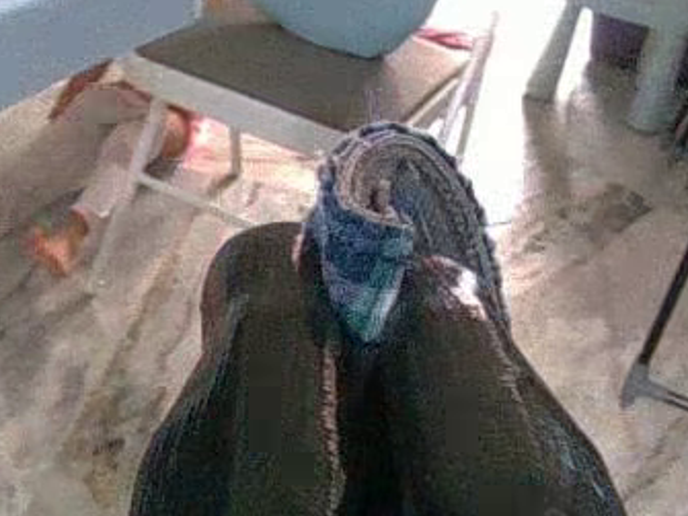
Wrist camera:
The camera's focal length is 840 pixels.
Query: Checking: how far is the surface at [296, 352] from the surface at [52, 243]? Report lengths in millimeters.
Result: My estimate is 1208 mm.
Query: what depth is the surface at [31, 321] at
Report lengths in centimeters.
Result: Its depth is about 112.1 cm.
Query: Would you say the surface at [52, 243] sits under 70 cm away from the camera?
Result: No.
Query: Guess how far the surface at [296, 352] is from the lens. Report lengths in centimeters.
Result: 6.9 cm, roughly.
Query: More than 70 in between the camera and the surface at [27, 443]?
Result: No.
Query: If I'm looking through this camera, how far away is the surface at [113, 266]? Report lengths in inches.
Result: 48.3 in from the camera.
